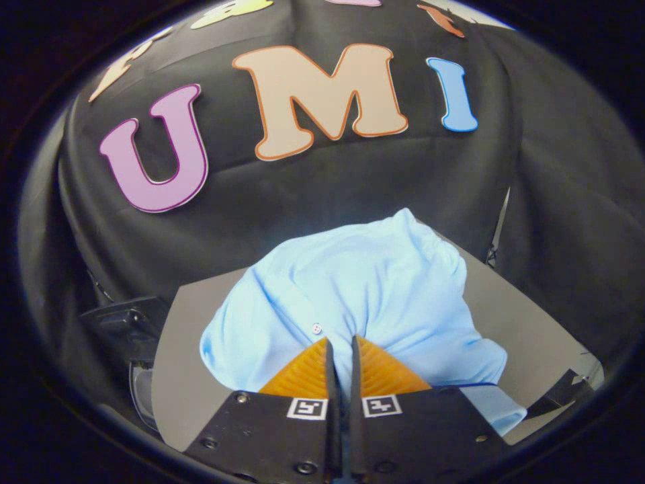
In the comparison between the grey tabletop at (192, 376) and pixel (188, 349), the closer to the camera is the grey tabletop at (192, 376).
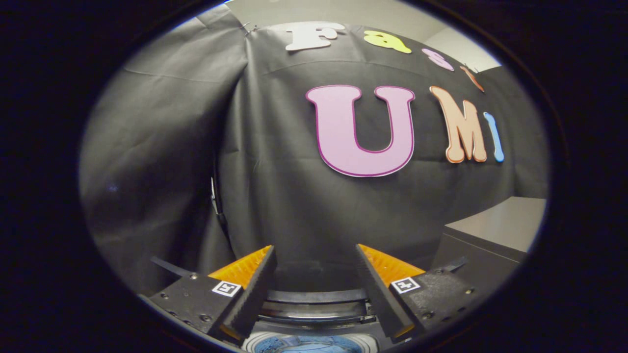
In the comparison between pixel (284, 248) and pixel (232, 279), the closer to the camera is pixel (232, 279).
